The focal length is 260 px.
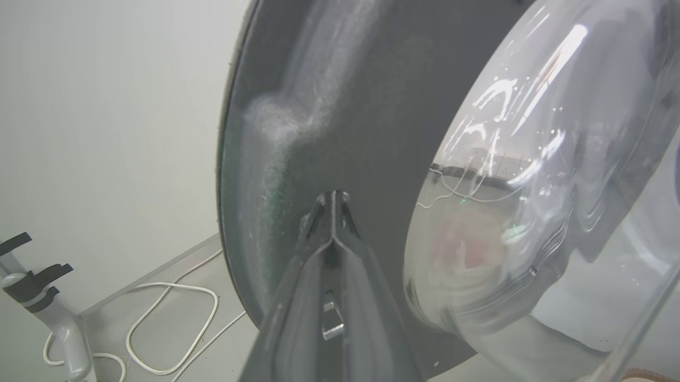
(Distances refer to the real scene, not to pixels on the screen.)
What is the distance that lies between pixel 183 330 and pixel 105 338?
0.222 m

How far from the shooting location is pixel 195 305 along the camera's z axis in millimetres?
733

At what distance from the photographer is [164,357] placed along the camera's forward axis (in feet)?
1.994

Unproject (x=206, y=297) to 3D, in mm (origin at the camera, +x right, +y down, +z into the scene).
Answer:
(-378, 331, 750)

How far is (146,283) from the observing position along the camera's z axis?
823 millimetres

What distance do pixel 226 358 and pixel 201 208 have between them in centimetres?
45.4

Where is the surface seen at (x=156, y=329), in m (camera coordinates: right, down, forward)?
(-0.481, 0.388, 0.680)

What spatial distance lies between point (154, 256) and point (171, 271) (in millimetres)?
85

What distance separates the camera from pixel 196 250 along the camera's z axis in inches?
36.61

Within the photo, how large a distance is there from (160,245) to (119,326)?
0.236 meters

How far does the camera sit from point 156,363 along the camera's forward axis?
597mm

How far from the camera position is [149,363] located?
0.598 m

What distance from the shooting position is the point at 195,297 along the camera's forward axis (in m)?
0.757

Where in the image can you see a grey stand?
(53, 319)

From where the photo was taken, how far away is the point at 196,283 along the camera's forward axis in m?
0.803
